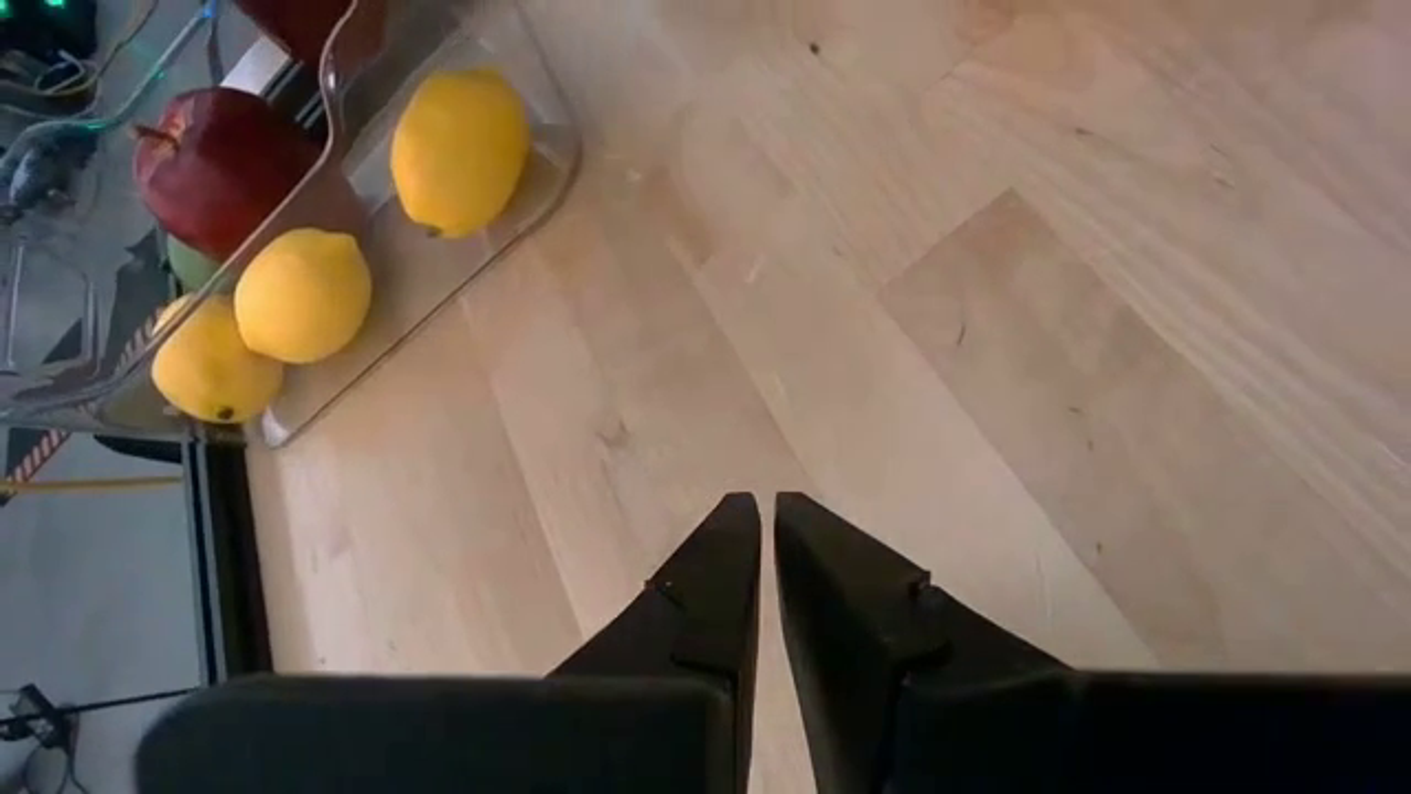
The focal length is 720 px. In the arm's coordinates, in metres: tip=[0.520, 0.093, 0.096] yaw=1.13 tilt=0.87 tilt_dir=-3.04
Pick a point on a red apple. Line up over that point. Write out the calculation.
Red apple: pixel (217, 164)
Where the gripper would land: (943, 588)
Error right in the picture ≈ -0.255 m
Error up in the picture ≈ 0.179 m
Picture right, in the arm's axes = (cos(yaw), sin(yaw)) = (cos(1.13), sin(1.13)) = (0.427, 0.904)
Picture up, in the arm's axes = (-sin(yaw), cos(yaw)) = (-0.904, 0.427)
Move = error right × picture right + error up × picture up = -0.255 × (0.427, 0.904) + 0.179 × (-0.904, 0.427) = (-0.271, -0.154) m
Goal = tip + move = (0.520, 0.093) + (-0.271, -0.154) = (0.249, -0.061) m
Distance to move = √((-0.271)² + (-0.154)²) = 0.312 m
Already lined up (within 0.02 m)? 0.312 ≥ 0.02, so no
